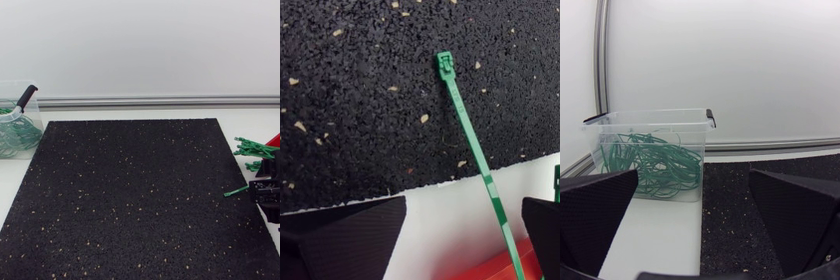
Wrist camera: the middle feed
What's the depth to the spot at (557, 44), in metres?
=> The spot at (557, 44) has a depth from the camera of 0.157 m.
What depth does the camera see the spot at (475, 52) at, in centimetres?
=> In camera coordinates, the spot at (475, 52) has a depth of 12.6 cm.
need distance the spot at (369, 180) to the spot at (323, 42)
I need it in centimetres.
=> The vector from the spot at (369, 180) to the spot at (323, 42) has a length of 7.2 cm.
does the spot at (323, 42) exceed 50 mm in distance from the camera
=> yep
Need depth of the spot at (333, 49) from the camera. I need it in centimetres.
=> Seen from the camera, the spot at (333, 49) lies at a depth of 9.5 cm.
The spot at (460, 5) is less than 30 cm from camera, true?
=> yep
